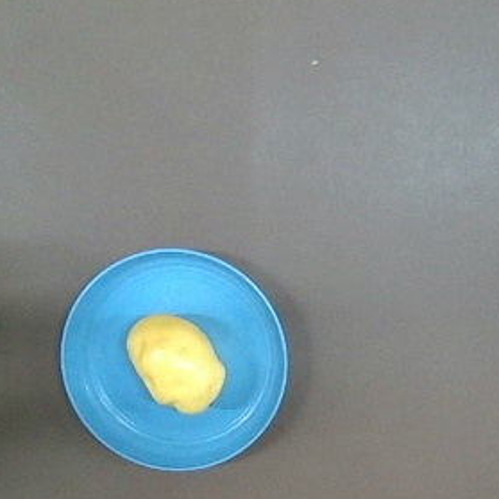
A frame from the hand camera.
Prompt: Would you advise leaving a smaller empty area for the yellow potato than for the blue plate located at (186,283) on a desk?
[1] yes
[2] no
Response: 1

Prompt: Would you advise leaving a smaller empty area for the blue plate located at (186,283) than for the yellow potato on a desk?
[1] no
[2] yes
Response: 1

